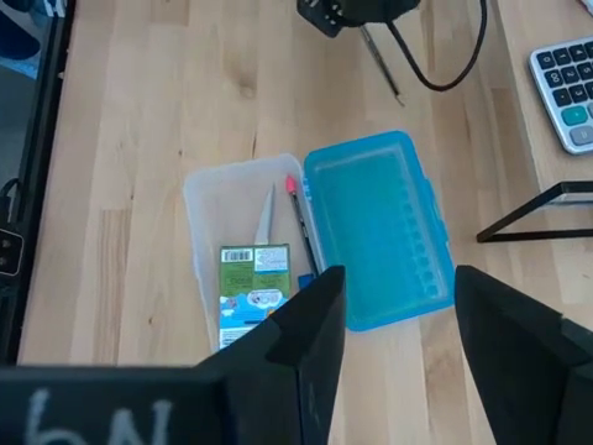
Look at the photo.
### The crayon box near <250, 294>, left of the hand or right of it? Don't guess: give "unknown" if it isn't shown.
left

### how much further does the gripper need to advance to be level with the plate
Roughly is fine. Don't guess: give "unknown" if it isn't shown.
unknown

